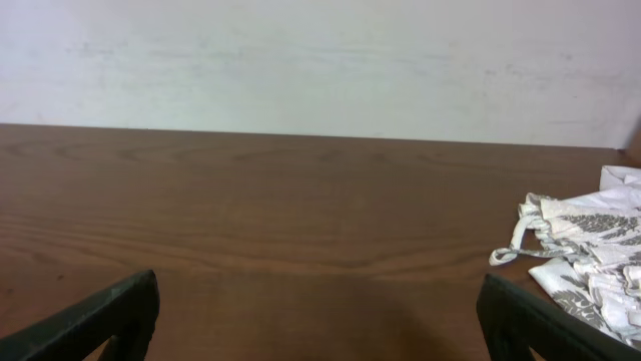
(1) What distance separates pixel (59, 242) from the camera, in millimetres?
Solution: 349
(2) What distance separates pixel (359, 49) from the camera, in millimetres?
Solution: 540
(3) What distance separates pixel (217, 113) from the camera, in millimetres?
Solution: 605
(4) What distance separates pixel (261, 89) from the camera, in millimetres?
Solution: 580
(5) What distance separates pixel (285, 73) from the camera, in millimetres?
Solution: 564
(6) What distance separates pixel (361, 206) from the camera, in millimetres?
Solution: 424
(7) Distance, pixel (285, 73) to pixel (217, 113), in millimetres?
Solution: 150
